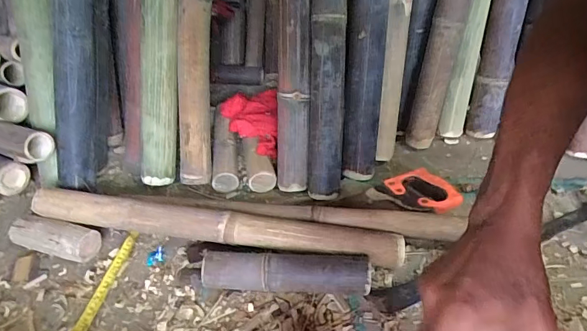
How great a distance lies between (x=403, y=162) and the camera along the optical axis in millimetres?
886

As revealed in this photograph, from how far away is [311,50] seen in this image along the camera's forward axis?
2.339 feet

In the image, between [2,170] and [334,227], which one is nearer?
[334,227]

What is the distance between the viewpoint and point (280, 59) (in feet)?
2.417

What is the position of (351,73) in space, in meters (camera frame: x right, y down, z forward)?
(0.108, -0.173, 0.753)

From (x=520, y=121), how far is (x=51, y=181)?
31.41 inches

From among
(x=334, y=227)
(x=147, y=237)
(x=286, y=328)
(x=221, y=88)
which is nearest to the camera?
(x=286, y=328)

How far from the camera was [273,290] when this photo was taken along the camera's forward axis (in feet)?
2.048

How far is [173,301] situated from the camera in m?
0.646

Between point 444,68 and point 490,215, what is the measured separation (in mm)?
587

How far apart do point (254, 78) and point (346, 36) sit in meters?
0.498

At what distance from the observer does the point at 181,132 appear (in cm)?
81.5

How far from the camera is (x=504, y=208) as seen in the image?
0.328 metres

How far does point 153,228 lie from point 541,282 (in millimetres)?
584

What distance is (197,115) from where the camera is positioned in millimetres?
776

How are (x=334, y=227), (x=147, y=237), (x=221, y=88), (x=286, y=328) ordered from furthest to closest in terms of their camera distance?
1. (x=221, y=88)
2. (x=147, y=237)
3. (x=334, y=227)
4. (x=286, y=328)

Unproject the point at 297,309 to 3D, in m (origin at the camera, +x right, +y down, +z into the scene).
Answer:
(0.006, 0.218, 0.610)

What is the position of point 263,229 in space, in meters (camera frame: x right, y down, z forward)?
(-0.049, 0.106, 0.669)

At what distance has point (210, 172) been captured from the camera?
82.6 cm

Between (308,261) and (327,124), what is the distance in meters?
0.260

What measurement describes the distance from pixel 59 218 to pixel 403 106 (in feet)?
2.329

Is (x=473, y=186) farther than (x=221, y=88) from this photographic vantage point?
No

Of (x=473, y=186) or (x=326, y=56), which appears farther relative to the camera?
(x=473, y=186)
